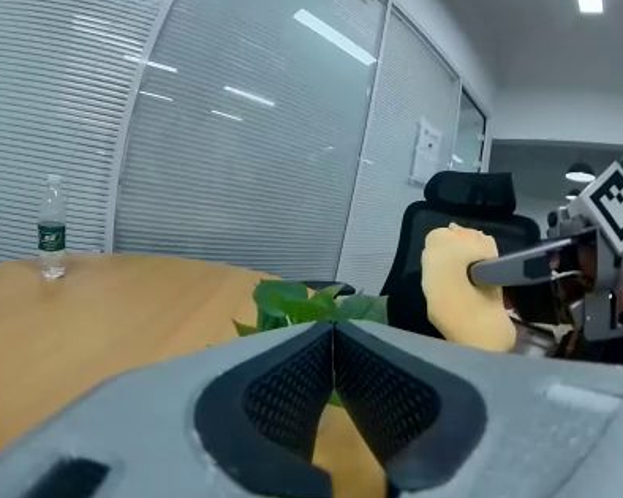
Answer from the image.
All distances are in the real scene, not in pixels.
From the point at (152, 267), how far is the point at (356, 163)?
~1.076 m
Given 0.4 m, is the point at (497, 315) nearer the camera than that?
yes
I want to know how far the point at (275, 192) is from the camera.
~1.048 m
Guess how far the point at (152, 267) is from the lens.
~0.635 m
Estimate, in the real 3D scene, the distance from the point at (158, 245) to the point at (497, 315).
~1.014 m
